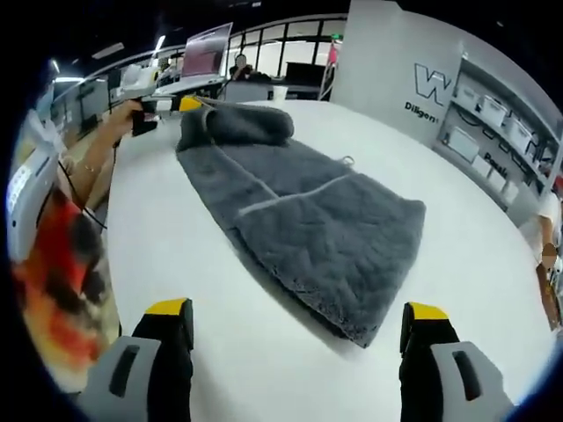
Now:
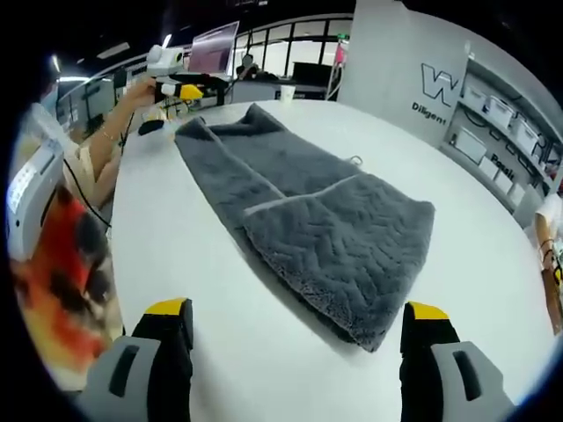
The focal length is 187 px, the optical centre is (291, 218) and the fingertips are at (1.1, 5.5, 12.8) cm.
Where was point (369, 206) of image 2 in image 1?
[360, 204]
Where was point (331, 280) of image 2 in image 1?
[323, 277]
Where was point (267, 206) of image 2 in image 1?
[260, 206]
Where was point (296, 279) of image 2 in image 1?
[289, 277]
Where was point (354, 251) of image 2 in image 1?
[345, 248]
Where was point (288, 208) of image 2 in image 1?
[280, 208]
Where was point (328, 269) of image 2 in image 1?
[320, 267]
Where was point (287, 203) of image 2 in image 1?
[279, 203]
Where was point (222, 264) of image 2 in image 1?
[217, 263]
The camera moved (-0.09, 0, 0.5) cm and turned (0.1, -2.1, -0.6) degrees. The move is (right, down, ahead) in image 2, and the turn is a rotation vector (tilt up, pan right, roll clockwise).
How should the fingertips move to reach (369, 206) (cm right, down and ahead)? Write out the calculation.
In image 1: (360, 204)
Lens distortion: small
Without the rotation = (360, 204) rotated by (-0.1, 2.1, 0.6) degrees = (368, 205)
Disparity in x = 368 - 369 = -1 px, too small to triangulate
Estimated depth ≈ 24.7 cm
Right of the camera ≈ 11.0 cm
Down from the camera ≈ -1.8 cm
Offset = (right, down, depth) - fingertips = (11.0, -1.8, 24.7) - (1.1, 5.5, 12.8) = (9.9, -7.3, 11.9) cm
Between the fingers? no
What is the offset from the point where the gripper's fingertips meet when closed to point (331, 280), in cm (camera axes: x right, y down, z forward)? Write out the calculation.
In image 1: (323, 277)
Lens distortion: small
Without the rotation = (323, 277) rotated by (-0.1, 2.1, 0.6) degrees = (329, 278)
Disparity in x = 329 - 331 = -2 px, too small to triangulate
Estimated depth ≈ 13.8 cm
Right of the camera ≈ 3.1 cm
Down from the camera ≈ 4.8 cm
Offset = (right, down, depth) - fingertips = (3.1, 4.8, 13.8) - (1.1, 5.5, 12.8) = (2.0, -0.7, 1.0) cm
Between the fingers? maybe
